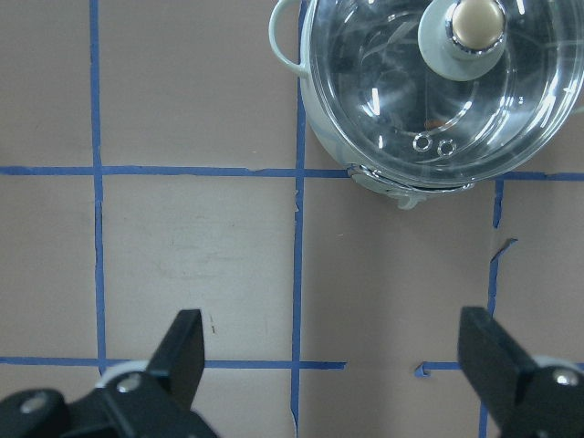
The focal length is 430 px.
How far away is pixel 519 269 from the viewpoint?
1.701 ft

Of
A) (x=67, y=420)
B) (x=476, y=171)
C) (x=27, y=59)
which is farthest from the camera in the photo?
(x=27, y=59)

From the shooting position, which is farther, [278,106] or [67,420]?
[278,106]

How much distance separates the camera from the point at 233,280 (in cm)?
51.7

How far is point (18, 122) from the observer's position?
49.8cm

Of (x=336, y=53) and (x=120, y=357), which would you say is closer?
(x=336, y=53)

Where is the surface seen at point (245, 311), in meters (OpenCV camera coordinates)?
(-0.065, 0.115, 0.521)

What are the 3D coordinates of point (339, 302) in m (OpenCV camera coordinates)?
(0.049, 0.104, 0.520)

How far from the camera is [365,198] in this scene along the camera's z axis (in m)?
0.510

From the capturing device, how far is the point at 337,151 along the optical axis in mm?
414

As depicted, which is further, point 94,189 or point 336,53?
point 94,189

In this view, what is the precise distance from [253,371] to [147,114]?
33.5 centimetres

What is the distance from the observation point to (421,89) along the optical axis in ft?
1.253

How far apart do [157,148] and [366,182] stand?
0.821 ft

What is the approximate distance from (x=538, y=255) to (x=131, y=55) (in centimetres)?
53.8

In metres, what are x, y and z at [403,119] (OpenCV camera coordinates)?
(0.094, -0.089, 0.384)

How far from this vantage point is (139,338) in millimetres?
522

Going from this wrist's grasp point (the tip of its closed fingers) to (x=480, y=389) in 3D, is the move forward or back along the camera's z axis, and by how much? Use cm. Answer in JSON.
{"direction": "back", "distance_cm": 3.1}

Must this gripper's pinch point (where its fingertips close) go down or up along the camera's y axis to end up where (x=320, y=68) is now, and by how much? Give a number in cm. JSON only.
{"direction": "up", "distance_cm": 16.7}

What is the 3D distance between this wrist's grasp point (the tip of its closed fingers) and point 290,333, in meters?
0.379

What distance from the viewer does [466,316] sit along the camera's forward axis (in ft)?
0.454

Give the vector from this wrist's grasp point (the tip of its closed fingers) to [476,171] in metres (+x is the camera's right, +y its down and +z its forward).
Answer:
(0.141, -0.079, 0.208)

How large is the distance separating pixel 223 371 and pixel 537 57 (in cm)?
47.4

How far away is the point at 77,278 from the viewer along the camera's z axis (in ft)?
1.690

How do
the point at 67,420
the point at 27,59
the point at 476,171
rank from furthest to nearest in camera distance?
the point at 27,59
the point at 476,171
the point at 67,420

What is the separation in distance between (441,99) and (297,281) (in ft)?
0.860

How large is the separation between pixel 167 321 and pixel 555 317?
0.476m
